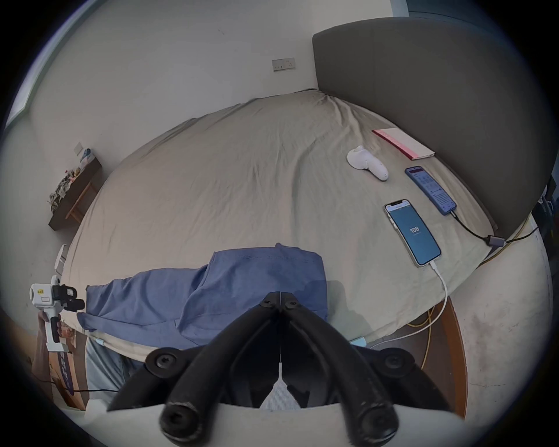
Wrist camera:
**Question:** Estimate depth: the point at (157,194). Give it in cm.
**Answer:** About 48.5 centimetres from the camera.

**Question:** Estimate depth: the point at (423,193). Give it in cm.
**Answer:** About 30.9 centimetres from the camera.

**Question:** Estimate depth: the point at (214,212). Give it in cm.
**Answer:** About 37.3 centimetres from the camera.

